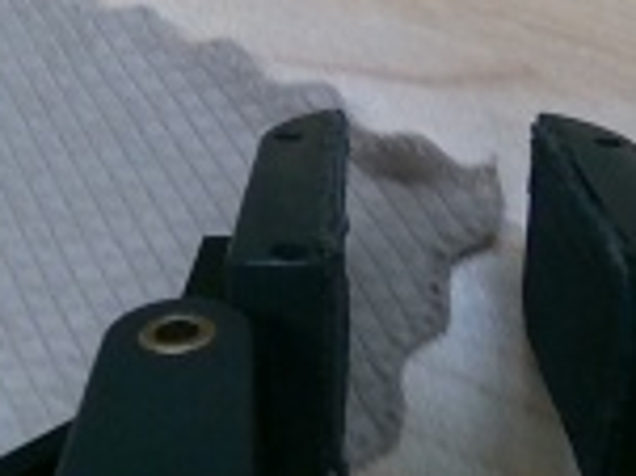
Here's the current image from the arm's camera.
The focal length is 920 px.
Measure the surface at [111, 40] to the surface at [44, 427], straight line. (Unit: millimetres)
54 millimetres
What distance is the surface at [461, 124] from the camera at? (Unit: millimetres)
120 millimetres
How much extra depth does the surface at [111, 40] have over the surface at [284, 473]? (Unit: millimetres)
50 millimetres
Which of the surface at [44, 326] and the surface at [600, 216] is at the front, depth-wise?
the surface at [600, 216]
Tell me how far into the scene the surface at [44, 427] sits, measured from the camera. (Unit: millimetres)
106 millimetres
